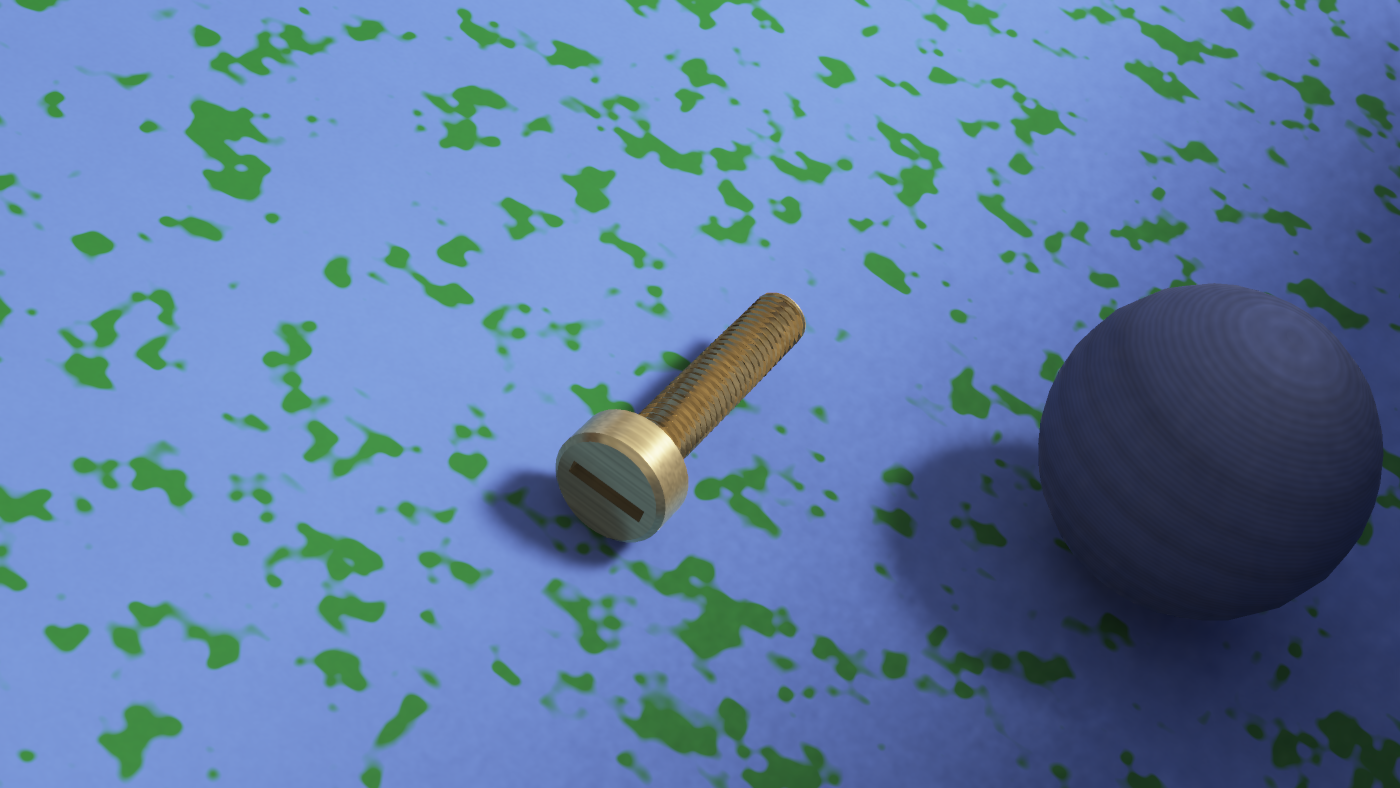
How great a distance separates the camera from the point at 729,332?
292 millimetres

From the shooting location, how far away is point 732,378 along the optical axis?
28.5 cm

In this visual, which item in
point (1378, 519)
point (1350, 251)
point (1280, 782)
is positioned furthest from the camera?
point (1350, 251)

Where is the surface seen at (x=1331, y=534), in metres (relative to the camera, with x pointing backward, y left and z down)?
(-0.275, -0.076, 0.017)

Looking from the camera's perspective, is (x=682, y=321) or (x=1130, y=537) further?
(x=682, y=321)

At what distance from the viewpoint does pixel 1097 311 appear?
0.339 meters

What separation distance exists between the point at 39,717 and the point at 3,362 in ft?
0.158

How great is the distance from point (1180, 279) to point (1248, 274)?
1.4 cm

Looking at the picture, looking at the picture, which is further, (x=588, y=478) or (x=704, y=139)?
(x=704, y=139)

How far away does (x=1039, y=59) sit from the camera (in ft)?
1.247

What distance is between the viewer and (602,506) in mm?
270

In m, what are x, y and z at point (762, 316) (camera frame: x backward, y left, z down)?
(-0.294, -0.008, -0.010)

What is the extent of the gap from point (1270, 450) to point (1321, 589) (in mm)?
52

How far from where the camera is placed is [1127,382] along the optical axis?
27.6 centimetres

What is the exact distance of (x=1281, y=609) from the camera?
12.14 inches

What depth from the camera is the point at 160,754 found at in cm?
23.3

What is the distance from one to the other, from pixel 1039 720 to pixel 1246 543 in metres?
0.033
